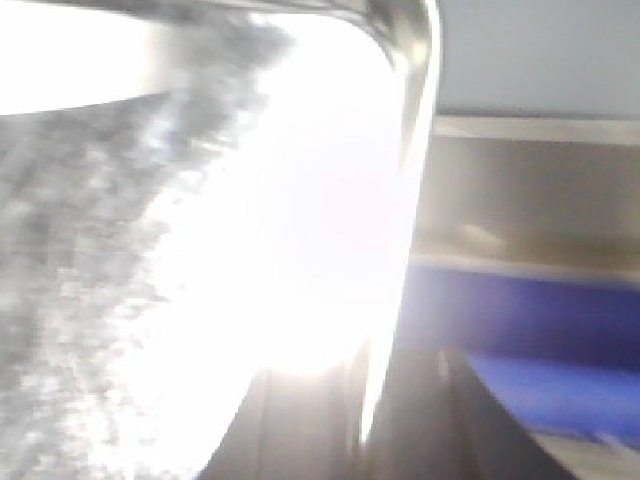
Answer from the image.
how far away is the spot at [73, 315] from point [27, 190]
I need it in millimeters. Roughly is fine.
Estimated: 32 mm.

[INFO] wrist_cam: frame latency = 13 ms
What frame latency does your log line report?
13 ms

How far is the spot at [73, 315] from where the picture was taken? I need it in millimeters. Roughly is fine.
156 mm.

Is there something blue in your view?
Yes, there is a blue area on the right side.

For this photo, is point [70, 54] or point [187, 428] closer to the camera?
Point [187, 428] is closer.

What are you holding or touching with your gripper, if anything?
The dark jaws at the bottom are up against a shiny, rounded metallic edge, but the glare hides whether they are gripping it.

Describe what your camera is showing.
A blurry, overexposed close-up shows a shiny, mottled grey surface with a rounded metallic rim on the left, dark gripper jaws at the bottom, and beige and blue bands on the right.

